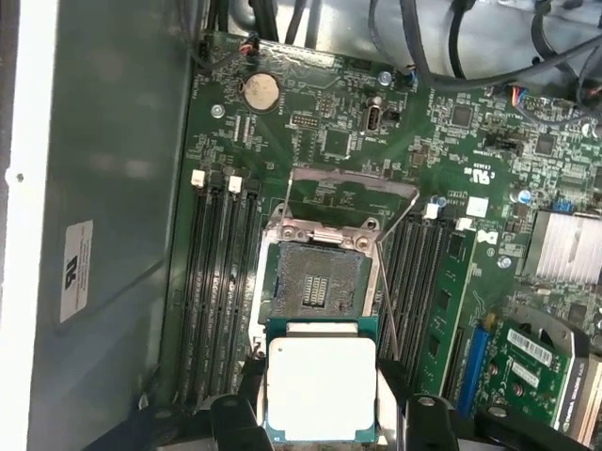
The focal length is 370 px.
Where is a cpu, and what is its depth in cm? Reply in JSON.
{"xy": [323, 387], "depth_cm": 14.8}
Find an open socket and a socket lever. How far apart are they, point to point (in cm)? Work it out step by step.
Open socket: pixel (319, 281), depth ≈ 23.6 cm
Socket lever: pixel (388, 300), depth ≈ 24.1 cm
Gap across the image ≈ 4.7 cm
Depth gap = 24.1 - 23.6 = 0.5 cm
Distance = √(gap across the image² + depth gap²) = √(4.7² + 0.5²) = 4.7 cm
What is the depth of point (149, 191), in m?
0.176
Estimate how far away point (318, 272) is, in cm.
23.5
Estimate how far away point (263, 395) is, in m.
0.141
